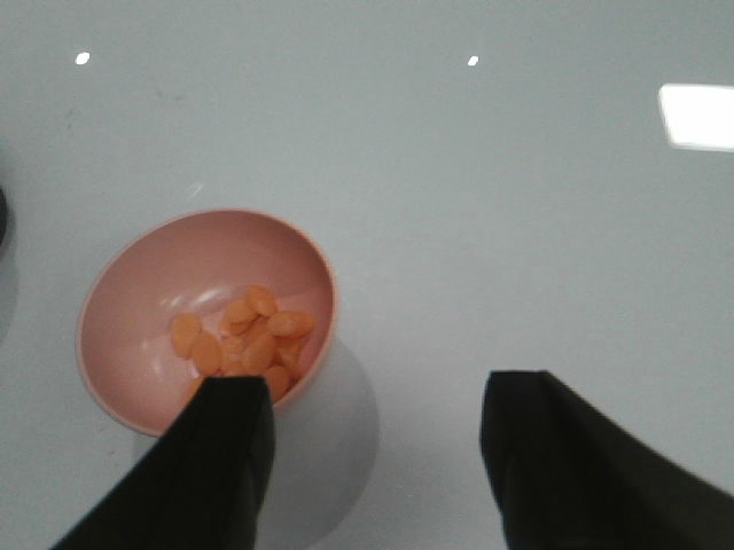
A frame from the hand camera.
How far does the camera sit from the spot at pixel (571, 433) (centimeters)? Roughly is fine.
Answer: about 9 cm
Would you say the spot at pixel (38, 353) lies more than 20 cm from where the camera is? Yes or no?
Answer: yes
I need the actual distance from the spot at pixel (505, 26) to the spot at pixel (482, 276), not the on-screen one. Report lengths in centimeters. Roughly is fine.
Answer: about 27 cm
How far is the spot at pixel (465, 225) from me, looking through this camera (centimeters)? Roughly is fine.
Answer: about 39 cm
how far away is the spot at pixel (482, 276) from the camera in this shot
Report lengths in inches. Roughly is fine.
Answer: about 14 in
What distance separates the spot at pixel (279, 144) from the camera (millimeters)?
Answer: about 438 mm
